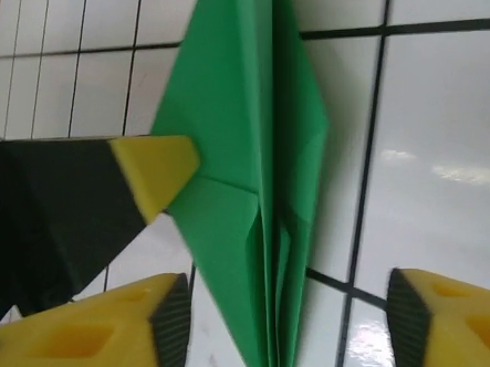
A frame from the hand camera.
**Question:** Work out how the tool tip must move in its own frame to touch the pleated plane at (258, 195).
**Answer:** The hand-frame displacement from the fingertips to the pleated plane at (258, 195) is 1.1 centimeters left, 2.8 centimeters down and 7.8 centimeters forward.

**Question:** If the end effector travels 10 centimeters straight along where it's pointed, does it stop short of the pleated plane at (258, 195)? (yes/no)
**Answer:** no

